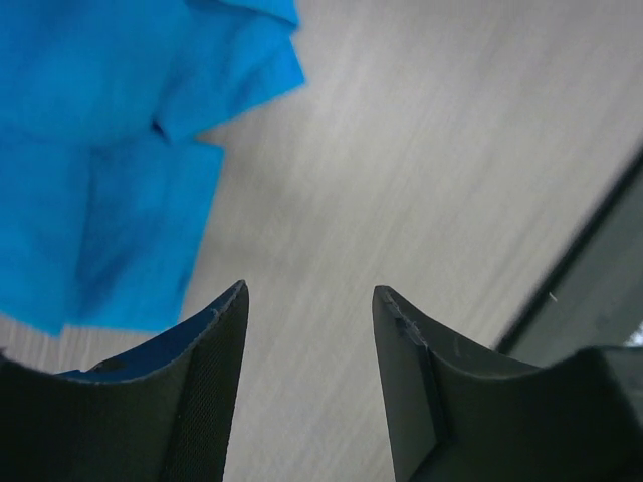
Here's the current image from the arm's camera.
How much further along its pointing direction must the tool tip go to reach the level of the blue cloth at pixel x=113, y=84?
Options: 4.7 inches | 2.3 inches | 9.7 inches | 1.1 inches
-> 2.3 inches
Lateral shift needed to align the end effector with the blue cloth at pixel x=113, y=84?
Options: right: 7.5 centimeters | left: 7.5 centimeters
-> left: 7.5 centimeters
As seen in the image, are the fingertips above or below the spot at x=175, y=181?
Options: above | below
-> below
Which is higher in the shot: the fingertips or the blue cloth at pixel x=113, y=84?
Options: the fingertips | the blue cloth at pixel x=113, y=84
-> the blue cloth at pixel x=113, y=84
